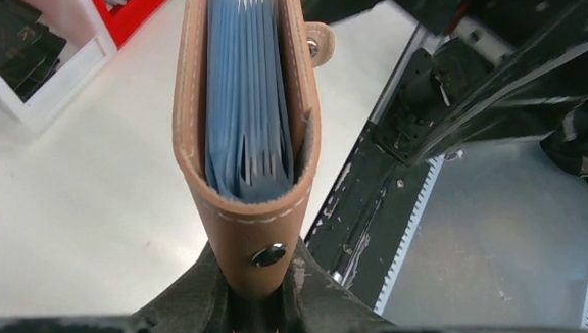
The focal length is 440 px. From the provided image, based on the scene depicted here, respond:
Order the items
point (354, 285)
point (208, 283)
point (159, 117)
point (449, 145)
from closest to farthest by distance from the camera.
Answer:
1. point (208, 283)
2. point (449, 145)
3. point (159, 117)
4. point (354, 285)

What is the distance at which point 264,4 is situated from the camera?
9.7 cm

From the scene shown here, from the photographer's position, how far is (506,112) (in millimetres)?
199

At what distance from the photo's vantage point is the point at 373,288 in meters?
0.533

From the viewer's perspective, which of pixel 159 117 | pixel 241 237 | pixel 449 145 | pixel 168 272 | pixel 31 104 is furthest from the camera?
pixel 159 117

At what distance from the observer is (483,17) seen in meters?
0.233

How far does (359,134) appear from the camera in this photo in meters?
0.595

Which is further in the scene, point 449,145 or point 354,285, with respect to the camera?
point 354,285

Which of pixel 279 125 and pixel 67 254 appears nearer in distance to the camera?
pixel 279 125

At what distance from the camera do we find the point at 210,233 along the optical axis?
7.9cm

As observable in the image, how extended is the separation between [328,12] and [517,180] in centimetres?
61.6

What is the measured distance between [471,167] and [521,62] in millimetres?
546

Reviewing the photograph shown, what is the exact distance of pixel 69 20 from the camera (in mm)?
410

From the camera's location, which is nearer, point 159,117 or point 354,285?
point 159,117

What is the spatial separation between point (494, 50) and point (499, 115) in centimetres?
4.8

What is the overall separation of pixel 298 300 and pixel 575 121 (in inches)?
32.68

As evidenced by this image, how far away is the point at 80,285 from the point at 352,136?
0.370m

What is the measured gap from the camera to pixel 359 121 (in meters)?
0.603

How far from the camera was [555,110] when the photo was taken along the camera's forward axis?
0.661 ft

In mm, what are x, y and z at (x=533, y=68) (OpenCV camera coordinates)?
(88, -36, 170)

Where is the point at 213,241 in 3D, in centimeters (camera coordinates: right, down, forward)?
(-1.5, 1.4, 8.1)

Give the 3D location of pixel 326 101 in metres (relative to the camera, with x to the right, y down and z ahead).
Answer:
(0.041, -0.085, 0.585)

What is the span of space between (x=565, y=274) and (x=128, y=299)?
666mm
